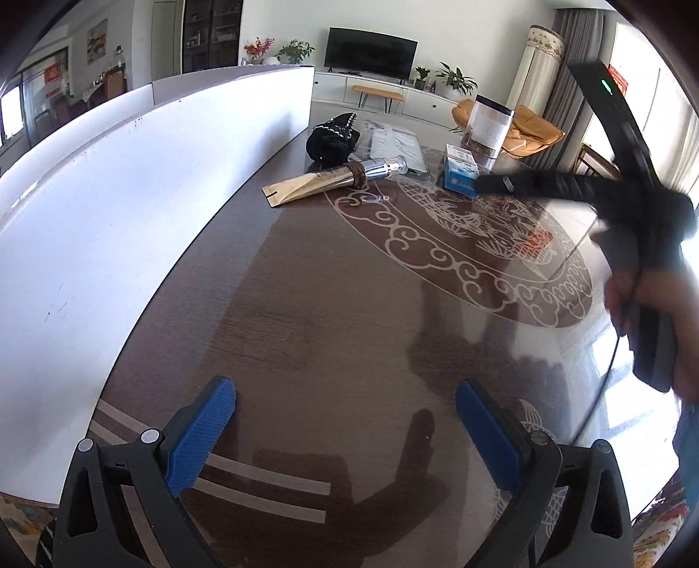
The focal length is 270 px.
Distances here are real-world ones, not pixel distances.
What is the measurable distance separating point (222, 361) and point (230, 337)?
14 millimetres

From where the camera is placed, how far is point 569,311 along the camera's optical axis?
0.19 metres

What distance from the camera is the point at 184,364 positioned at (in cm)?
12.0

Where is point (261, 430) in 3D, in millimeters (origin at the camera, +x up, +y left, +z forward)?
(-58, 37, 109)

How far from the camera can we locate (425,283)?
17.7 centimetres

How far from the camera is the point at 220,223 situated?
0.613 feet

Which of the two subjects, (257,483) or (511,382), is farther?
(511,382)

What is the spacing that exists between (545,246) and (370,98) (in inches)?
106.81

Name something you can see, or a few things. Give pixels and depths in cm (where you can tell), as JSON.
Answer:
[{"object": "brown paper sleeve", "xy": [340, 176], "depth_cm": 22.1}, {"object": "blue box", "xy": [459, 170], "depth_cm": 26.0}, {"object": "black pouch", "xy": [331, 135], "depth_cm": 23.1}, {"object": "flat clear package", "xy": [397, 143]}, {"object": "round patterned table", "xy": [350, 306], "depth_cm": 15.7}, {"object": "white partition board", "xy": [131, 209], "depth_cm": 9.9}]

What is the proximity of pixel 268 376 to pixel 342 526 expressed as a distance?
3.16 inches

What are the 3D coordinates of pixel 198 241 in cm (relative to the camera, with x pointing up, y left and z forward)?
(4.4, 10.4, 17.2)

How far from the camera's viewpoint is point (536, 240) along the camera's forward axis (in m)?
0.25

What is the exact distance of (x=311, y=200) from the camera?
0.22m

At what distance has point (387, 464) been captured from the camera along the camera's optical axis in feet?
0.35

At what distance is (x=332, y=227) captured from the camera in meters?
0.20

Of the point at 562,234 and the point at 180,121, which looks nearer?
the point at 180,121

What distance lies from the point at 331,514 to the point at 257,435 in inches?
1.93

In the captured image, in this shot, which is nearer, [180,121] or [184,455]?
[184,455]
